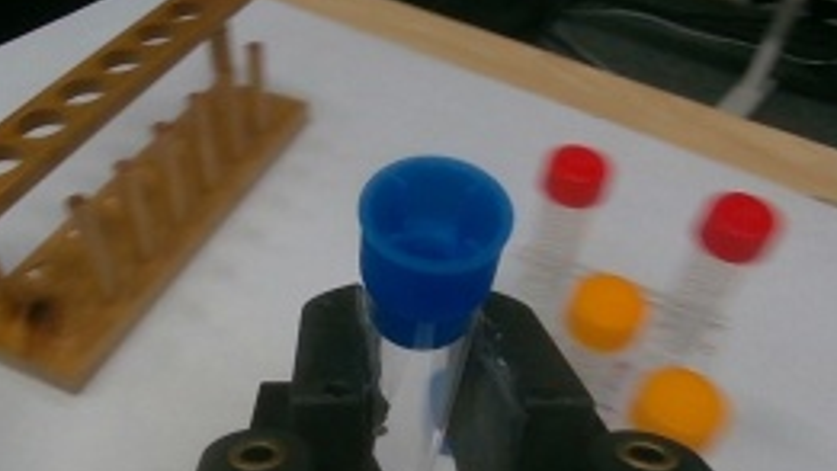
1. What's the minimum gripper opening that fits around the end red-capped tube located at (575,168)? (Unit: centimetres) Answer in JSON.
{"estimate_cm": 1.8}
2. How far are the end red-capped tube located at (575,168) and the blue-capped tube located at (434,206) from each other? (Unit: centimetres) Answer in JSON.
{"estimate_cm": 16.9}
